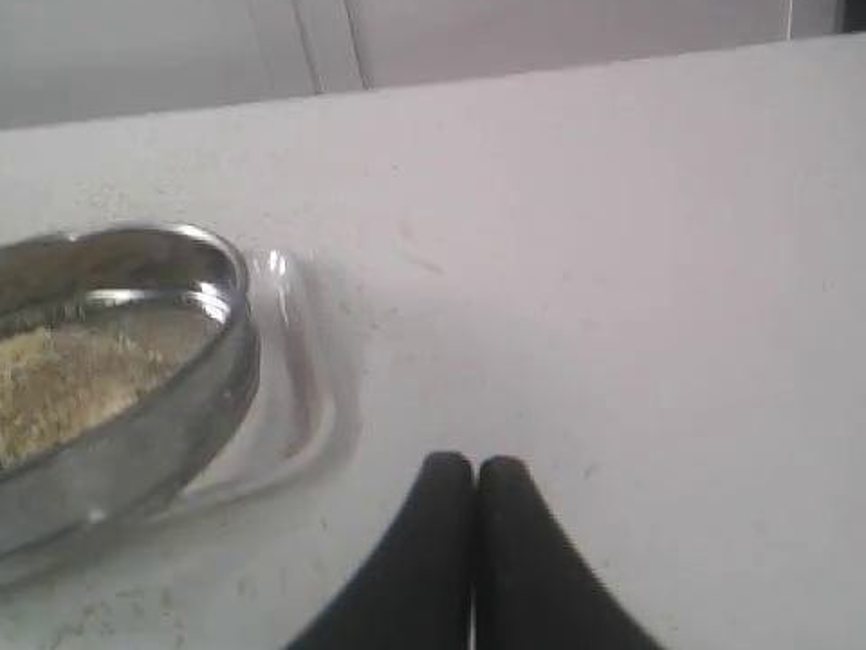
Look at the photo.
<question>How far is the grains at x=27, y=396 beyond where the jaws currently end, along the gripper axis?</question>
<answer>Approximately 26.2 cm</answer>
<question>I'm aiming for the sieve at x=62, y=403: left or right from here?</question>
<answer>Left</answer>
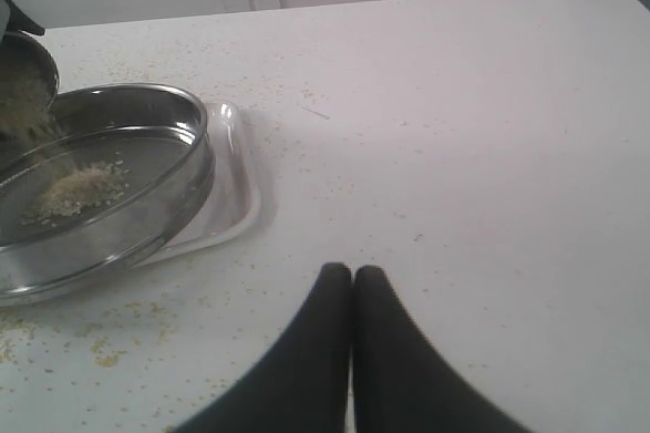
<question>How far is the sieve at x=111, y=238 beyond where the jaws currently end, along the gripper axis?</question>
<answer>Approximately 18.7 cm</answer>
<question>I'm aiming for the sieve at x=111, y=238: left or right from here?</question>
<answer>Left</answer>
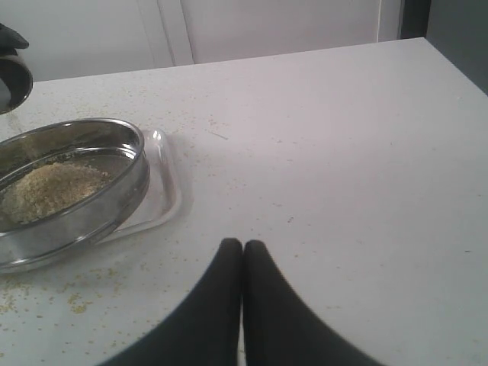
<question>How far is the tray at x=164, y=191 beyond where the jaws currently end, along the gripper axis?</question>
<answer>Approximately 27.4 cm</answer>
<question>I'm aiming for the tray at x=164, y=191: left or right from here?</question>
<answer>Left</answer>
